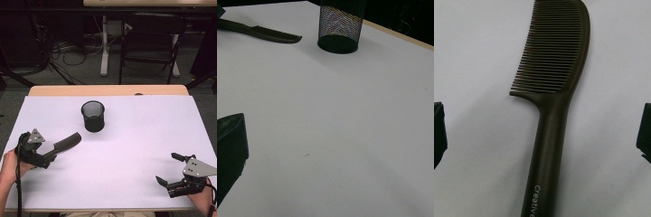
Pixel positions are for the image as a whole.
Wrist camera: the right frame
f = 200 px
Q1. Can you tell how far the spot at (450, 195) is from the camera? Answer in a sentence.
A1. In this image, the depth of the spot at (450, 195) is roughly 12.3 centimeters.

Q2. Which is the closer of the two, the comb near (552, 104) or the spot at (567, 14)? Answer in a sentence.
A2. Measured from the camera, the closer of the comb near (552, 104) and the spot at (567, 14) is the comb near (552, 104).

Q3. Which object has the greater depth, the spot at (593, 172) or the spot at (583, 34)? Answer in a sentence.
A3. In this photo, of the spot at (593, 172) and the spot at (583, 34), the more distant one is the spot at (583, 34).

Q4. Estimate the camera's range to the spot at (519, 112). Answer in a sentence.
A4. Seen from the camera, the spot at (519, 112) lies at a depth of 14.1 centimeters.

